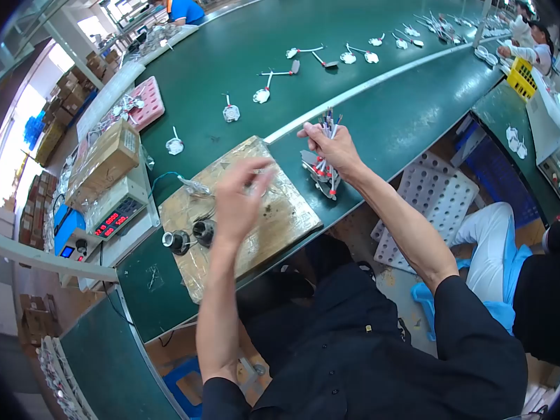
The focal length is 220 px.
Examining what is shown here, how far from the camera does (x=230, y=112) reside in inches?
22.65

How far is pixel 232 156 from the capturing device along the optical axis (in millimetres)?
515

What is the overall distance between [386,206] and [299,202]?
0.586 feet

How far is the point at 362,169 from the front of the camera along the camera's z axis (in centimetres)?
34.8

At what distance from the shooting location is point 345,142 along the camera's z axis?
355 mm

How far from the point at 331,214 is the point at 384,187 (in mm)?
140

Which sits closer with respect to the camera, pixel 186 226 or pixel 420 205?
pixel 186 226

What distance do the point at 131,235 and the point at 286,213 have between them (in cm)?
44.9

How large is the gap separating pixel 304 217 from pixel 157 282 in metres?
0.41

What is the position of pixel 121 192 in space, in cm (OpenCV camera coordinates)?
(-39.2, -4.3, 42.6)

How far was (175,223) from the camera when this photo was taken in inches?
19.43

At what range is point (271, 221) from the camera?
0.45 m

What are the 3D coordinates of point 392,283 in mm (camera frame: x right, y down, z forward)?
(615, 406, 1019)

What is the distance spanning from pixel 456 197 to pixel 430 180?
0.532 feet

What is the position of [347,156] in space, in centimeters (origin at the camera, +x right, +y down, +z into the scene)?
(11.6, -9.2, 35.1)

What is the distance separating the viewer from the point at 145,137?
66.6cm

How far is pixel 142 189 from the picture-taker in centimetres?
50.3

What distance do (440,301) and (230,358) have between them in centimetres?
37.7

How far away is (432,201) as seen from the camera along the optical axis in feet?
2.69
